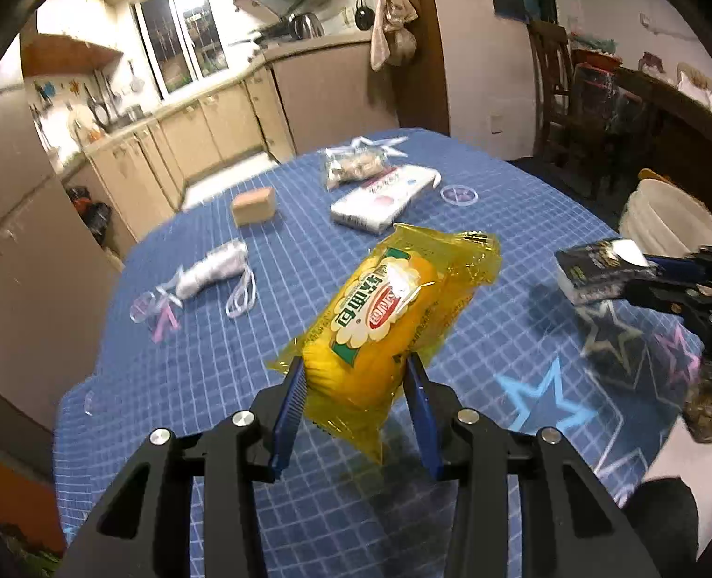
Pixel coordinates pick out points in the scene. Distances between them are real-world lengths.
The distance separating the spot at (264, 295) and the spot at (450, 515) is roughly 217 millimetres.
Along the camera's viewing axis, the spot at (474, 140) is 1071 millimetres out.
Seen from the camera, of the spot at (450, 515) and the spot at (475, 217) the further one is the spot at (475, 217).
